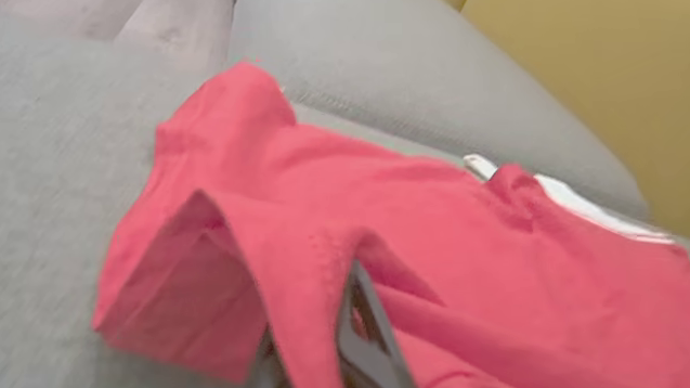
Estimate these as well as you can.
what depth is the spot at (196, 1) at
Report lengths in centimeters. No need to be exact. 181 centimeters
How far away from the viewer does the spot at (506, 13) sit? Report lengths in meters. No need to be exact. 1.37 meters
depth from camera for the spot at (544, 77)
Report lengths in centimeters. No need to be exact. 113 centimeters
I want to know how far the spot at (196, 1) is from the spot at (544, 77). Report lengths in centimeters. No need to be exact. 120 centimeters
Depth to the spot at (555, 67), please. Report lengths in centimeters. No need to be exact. 111 centimeters
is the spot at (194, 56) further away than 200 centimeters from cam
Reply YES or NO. NO
